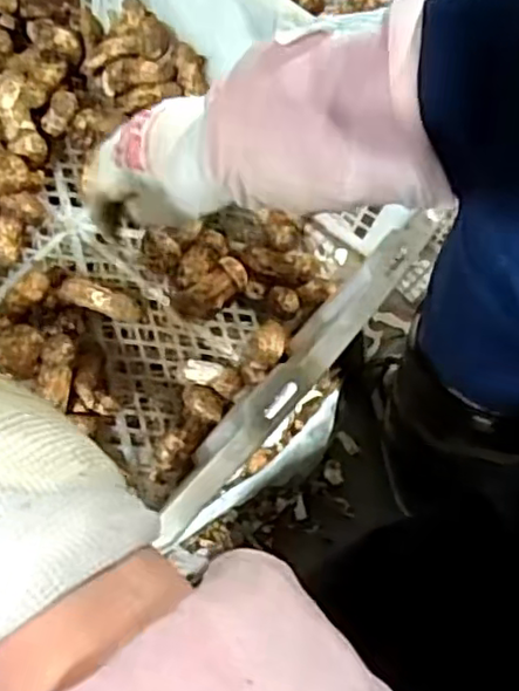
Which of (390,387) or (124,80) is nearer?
(124,80)

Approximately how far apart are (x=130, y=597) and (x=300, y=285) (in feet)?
1.44

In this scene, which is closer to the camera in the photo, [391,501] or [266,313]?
[266,313]

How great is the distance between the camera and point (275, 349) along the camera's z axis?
22.78 inches

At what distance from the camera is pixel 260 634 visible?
0.591 feet

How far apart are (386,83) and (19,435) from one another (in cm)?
26.8

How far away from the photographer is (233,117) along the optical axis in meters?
0.41

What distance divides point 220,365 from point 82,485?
14.41 inches

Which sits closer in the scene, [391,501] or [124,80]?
[124,80]

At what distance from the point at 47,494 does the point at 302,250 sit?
1.546 feet

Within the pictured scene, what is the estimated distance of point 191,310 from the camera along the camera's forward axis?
571mm

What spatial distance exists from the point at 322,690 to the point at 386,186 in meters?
0.28

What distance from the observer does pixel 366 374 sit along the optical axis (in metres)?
0.80

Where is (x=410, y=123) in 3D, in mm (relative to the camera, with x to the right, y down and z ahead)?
(73, -109, 369)

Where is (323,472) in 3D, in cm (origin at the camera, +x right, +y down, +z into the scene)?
(6.6, 13.7, 80.4)

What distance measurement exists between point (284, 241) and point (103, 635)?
469 mm

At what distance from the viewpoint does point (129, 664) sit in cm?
16.5

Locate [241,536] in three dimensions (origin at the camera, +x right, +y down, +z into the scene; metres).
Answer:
(-0.021, 0.201, 0.768)

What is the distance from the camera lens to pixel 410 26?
367 millimetres

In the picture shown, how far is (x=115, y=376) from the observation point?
568 millimetres

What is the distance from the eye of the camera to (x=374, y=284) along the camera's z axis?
447mm
